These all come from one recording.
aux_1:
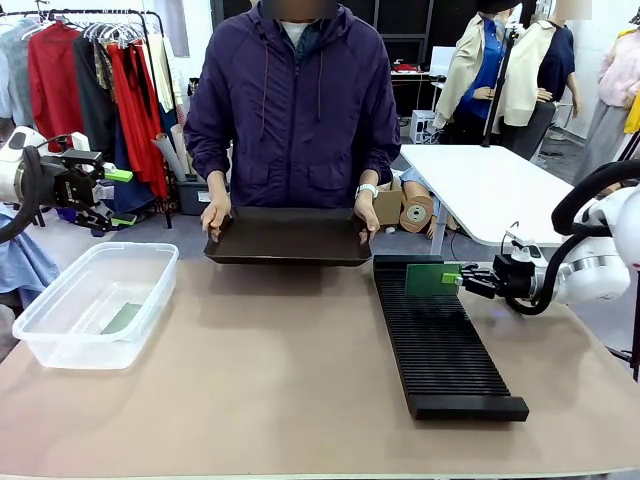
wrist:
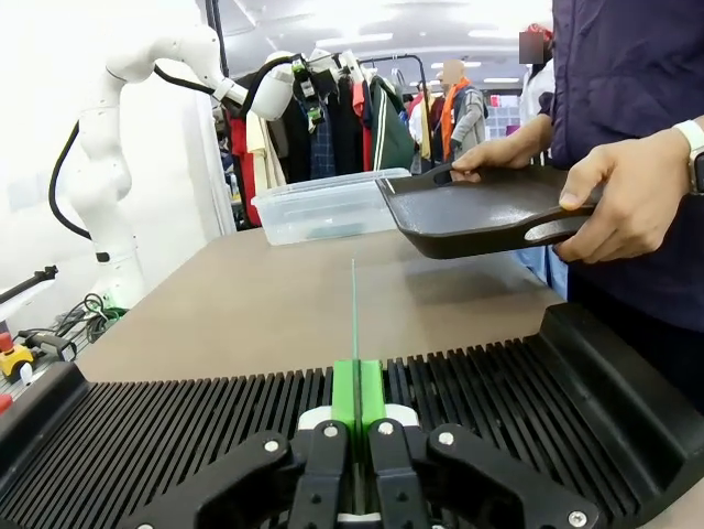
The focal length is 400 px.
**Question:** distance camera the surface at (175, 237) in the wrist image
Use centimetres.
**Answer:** 191.2 centimetres

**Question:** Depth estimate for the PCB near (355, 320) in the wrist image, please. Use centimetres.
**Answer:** 41.9 centimetres

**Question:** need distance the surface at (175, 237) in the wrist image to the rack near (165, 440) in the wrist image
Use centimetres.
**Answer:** 188.0 centimetres

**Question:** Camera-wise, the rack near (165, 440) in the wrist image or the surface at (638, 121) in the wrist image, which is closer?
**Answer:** the rack near (165, 440) in the wrist image

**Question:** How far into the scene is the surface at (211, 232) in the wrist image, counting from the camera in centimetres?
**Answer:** 201.5 centimetres

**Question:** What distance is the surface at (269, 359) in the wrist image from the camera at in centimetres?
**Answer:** 36.4 centimetres

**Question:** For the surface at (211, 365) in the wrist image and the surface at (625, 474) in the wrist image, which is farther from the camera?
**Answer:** the surface at (211, 365) in the wrist image

